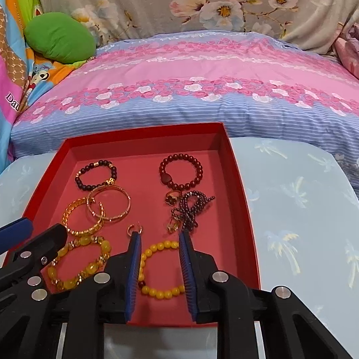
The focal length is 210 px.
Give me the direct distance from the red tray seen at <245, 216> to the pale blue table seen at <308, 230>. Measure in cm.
10.0 centimeters
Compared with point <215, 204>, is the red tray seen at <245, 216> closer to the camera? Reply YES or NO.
YES
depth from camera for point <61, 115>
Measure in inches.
14.9 inches
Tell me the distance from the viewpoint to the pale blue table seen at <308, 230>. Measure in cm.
20.4 centimeters
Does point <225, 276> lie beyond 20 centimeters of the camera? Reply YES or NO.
NO
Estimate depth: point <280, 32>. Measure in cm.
78.8 centimeters
